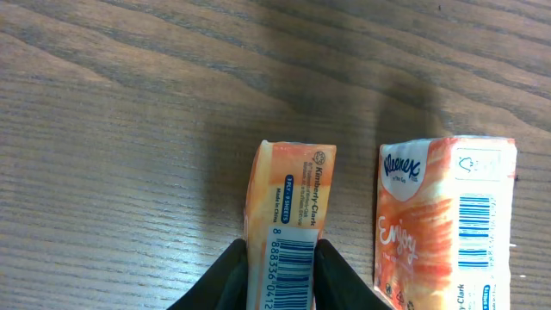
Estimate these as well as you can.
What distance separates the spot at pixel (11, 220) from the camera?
It's 13 centimeters away.
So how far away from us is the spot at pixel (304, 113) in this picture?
Approximately 14 centimeters.
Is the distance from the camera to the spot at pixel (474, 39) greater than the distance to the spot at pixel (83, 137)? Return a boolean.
true
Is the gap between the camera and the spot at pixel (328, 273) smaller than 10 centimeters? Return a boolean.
true
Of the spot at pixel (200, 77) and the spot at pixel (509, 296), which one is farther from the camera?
The farther one is the spot at pixel (200, 77).
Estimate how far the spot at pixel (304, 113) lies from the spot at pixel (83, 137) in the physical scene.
About 11 centimeters.
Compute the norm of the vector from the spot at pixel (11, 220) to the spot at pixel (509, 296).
Estimated: 20 centimeters.
